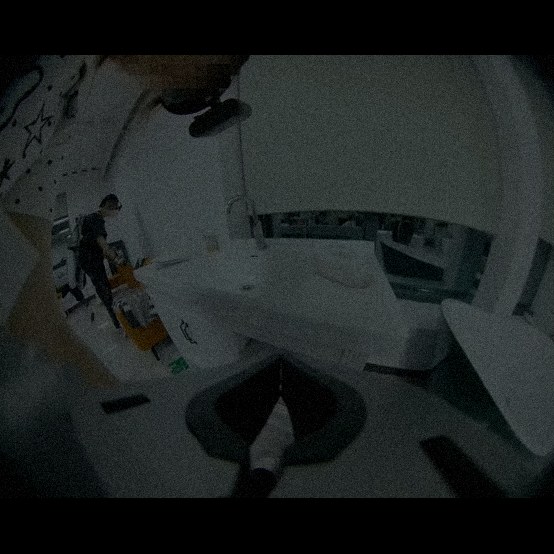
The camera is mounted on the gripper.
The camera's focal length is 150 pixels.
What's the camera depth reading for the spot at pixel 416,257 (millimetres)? The spot at pixel 416,257 sits about 1007 millimeters away.
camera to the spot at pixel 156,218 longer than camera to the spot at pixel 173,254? Yes
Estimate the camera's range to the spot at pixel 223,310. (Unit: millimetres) I'd say 303 millimeters.
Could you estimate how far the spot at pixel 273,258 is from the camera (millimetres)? That's 629 millimeters.
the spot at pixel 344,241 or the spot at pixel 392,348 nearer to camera The spot at pixel 392,348 is nearer.
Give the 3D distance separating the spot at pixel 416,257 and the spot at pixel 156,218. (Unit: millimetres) roughly 2504 millimeters
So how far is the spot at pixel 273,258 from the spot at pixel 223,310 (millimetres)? I'd say 372 millimeters.
